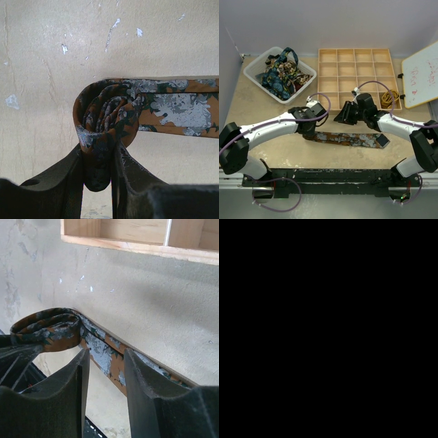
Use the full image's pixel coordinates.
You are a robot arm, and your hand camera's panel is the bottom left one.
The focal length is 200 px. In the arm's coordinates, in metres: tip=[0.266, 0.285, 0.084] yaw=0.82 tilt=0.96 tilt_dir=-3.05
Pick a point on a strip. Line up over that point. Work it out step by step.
Strip: at (108, 355)
Spot straight below the gripper: (160, 331)
Offset right in the image ≈ -0.063 m
Offset up in the image ≈ -0.045 m
Image right, in the arm's axes = (cos(yaw), sin(yaw)) = (cos(0.82), sin(0.82)) = (0.682, 0.731)
Image up, in the arm's axes = (-sin(yaw), cos(yaw)) = (-0.731, 0.682)
Move = offset right · image right + offset up · image up = -0.063 · (0.682, 0.731) + (-0.045) · (-0.731, 0.682) = (-0.010, -0.077) m
Goal = tip + move = (0.266, 0.285) + (-0.010, -0.077) = (0.256, 0.208) m
Distance to move = √((-0.010)² + (-0.077)²) = 0.078 m
Lined up to begin with (within 0.02 m)? 0.078 ≥ 0.02, so no
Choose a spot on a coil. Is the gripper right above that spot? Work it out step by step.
Coil: at (49, 328)
Spot straight below the gripper: (160, 331)
Offset right in the image ≈ -0.126 m
Offset up in the image ≈ -0.013 m
Image right, in the arm's axes = (cos(yaw), sin(yaw)) = (cos(0.82), sin(0.82)) = (0.682, 0.731)
Image up, in the arm's axes = (-sin(yaw), cos(yaw)) = (-0.731, 0.682)
Move = offset right · image right + offset up · image up = -0.126 · (0.682, 0.731) + (-0.013) · (-0.731, 0.682) = (-0.076, -0.101) m
Goal = tip + move = (0.266, 0.285) + (-0.076, -0.101) = (0.190, 0.184) m
Distance to move = √((-0.076)² + (-0.101)²) = 0.126 m
Lined up (within 0.02 m)? 0.126 ≥ 0.02, so no
